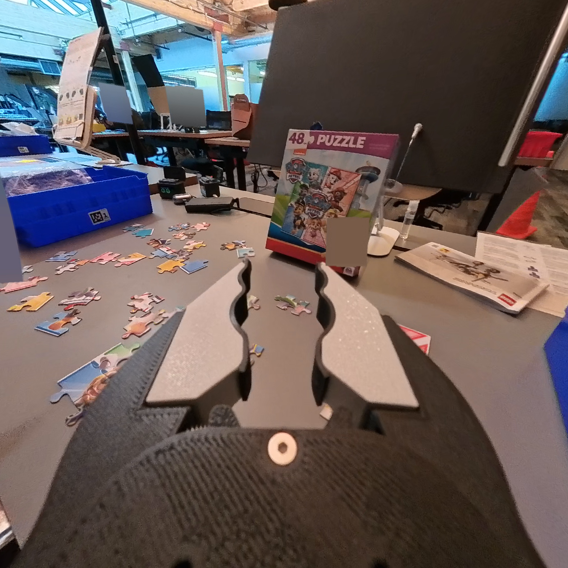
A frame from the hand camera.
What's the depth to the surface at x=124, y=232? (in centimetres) approximately 55.9 centimetres
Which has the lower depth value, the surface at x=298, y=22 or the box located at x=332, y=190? the box located at x=332, y=190
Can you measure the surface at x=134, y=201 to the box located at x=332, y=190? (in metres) approximately 0.521 metres
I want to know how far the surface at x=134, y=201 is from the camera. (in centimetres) approximately 61.5 centimetres
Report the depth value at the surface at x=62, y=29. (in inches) approximately 182.6 inches
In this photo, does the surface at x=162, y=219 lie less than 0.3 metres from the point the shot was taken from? no
